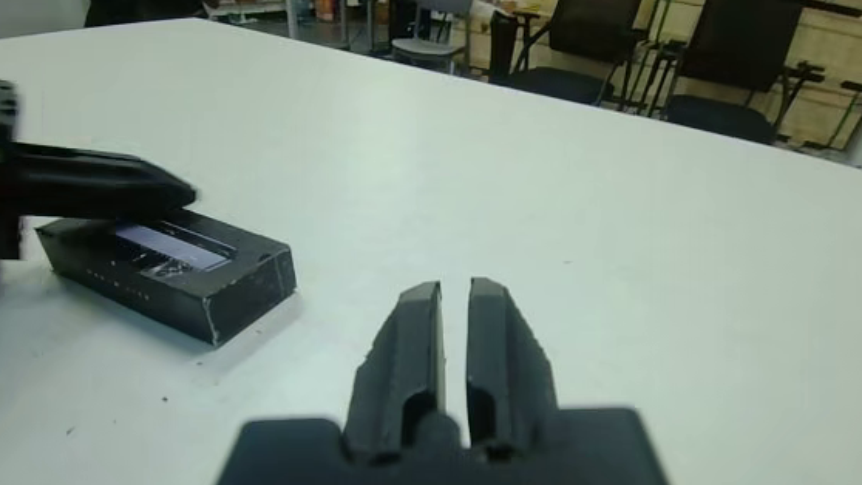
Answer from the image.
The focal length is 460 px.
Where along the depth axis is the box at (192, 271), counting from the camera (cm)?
About 20.4 cm from the camera.
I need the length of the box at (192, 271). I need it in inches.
Best guess, 4.7 in.
